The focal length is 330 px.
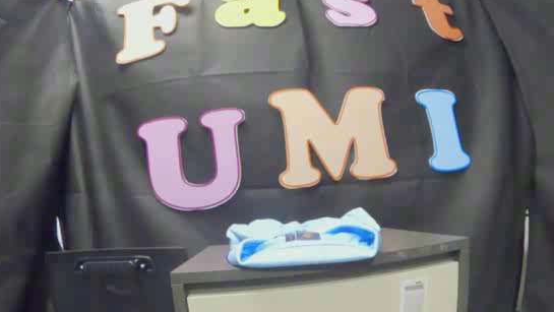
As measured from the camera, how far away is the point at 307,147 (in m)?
0.87

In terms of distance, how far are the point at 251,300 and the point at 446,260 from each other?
10.09 inches

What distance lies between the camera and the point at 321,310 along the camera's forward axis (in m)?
0.34

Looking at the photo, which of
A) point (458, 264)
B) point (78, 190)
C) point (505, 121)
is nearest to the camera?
point (458, 264)

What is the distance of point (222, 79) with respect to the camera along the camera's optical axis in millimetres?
927

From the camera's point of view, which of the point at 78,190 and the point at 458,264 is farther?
the point at 78,190

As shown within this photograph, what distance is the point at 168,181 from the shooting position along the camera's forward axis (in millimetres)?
890

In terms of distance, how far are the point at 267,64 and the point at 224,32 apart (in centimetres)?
20.1

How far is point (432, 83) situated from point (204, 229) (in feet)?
2.81

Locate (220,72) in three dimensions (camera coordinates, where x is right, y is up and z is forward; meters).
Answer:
(-0.160, 0.283, 0.935)

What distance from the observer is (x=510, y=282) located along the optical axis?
86.4 centimetres

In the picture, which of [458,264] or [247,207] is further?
[247,207]

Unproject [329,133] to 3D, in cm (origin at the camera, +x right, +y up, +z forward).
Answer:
(14.1, 7.1, 88.4)

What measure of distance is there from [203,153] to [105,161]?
30.8 cm

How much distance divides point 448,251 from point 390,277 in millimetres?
91

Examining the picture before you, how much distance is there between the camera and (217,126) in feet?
2.92

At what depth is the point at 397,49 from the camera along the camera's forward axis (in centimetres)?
98.2

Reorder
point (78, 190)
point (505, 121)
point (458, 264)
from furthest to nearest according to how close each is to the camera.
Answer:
point (505, 121), point (78, 190), point (458, 264)

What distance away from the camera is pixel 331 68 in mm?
948

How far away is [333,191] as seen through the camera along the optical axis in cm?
87.5

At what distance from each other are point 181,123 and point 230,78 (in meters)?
0.20

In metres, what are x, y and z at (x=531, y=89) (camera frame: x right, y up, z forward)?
(0.903, 0.324, 0.917)

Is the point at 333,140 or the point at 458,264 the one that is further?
the point at 333,140
